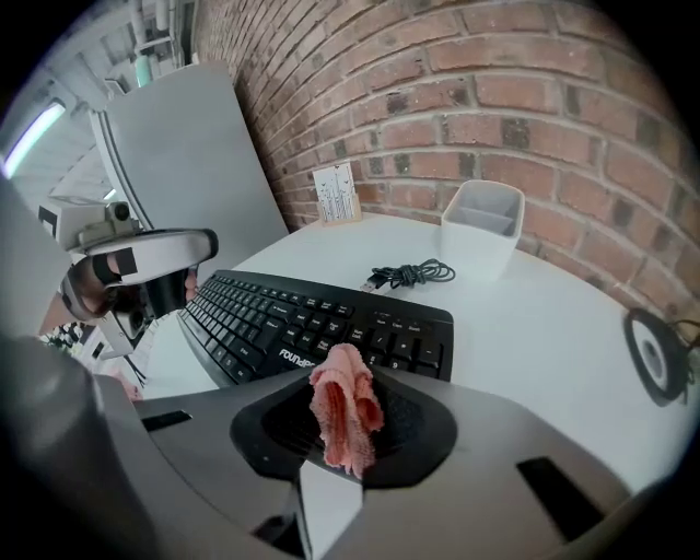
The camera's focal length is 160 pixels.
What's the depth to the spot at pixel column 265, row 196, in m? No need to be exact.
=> I'd say 0.62 meters.
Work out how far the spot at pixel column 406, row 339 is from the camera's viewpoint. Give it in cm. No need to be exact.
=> Depth: 12 centimeters.
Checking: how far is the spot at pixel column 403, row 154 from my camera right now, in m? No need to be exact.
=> 0.25 meters from the camera.
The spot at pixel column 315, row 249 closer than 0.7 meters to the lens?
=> yes
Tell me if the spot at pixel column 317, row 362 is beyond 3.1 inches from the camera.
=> yes
